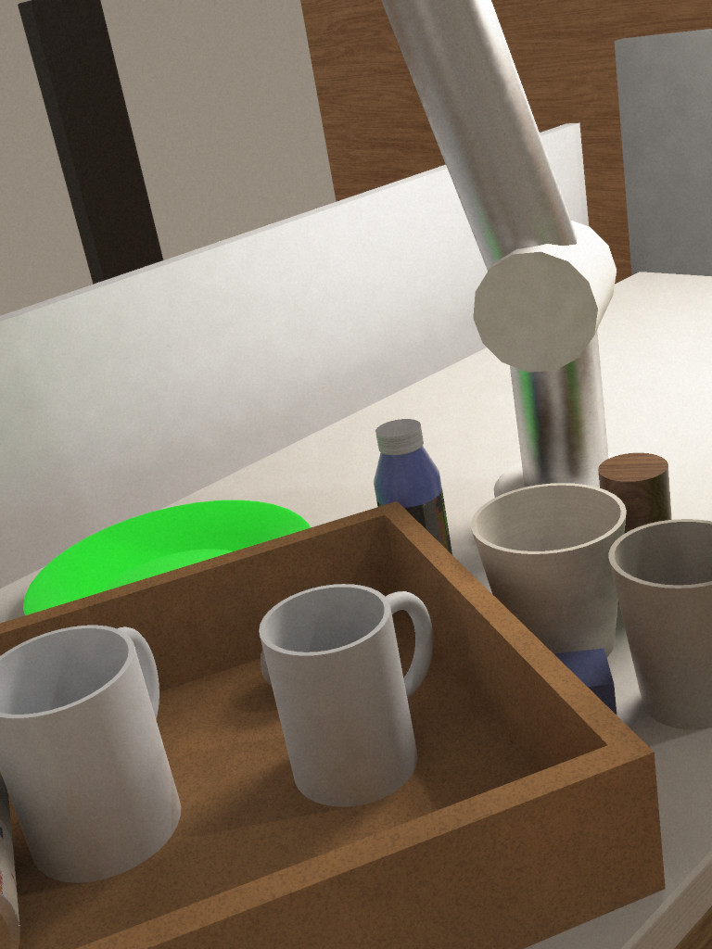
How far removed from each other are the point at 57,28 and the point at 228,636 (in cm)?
327.8

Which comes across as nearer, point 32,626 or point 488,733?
point 488,733

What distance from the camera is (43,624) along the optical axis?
667 mm

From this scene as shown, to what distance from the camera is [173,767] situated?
2.078 feet

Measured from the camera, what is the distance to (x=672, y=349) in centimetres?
112.5

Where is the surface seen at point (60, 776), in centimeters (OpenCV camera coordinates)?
(-14.0, 14.3, 53.4)

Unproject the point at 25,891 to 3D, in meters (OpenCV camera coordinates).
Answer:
(-0.165, 0.208, 0.562)

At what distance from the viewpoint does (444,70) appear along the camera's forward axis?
0.691 m

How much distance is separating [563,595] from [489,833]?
19.9 cm

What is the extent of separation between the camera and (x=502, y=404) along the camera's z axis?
106.8 centimetres

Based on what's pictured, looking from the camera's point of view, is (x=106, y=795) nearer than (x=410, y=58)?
Yes

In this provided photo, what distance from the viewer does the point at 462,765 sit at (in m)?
0.593

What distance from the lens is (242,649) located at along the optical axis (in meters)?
0.717

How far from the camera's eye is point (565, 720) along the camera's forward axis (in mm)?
515

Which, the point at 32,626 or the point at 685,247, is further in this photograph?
the point at 685,247

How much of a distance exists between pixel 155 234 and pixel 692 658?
3.538 meters

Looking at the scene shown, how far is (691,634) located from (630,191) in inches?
36.50
